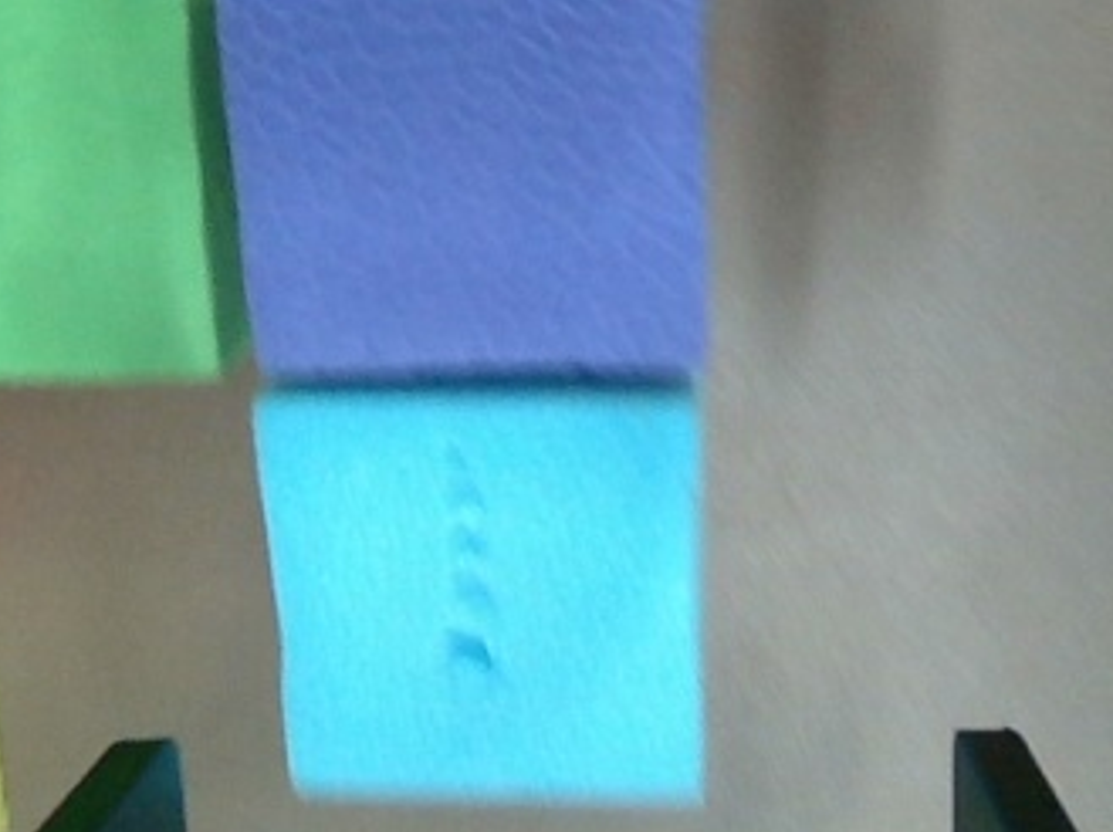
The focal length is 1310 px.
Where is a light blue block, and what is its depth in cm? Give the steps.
Location: (488, 546)
Opposite edges: (277, 599), (697, 593)
Apparent size = sqrt((697 - 277)^2 + (599 - 593)^2) = 420 px
True size ≈ 5.7 cm
Depth = focal length * true size / apparent size = 1310 * 5.7 / 420 = 17.8 cm
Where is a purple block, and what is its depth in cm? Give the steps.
Location: (465, 82)
Opposite edges: (230, 137), (703, 131)
Apparent size = sqrt((703 - 230)^2 + (137 - 131)^2) = 473 px
True size ≈ 5.7 cm
Depth = focal length * true size / apparent size = 1310 * 5.7 / 473 = 15.8 cm
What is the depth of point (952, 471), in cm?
23.5
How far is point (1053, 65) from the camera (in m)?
0.217
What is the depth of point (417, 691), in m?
0.179
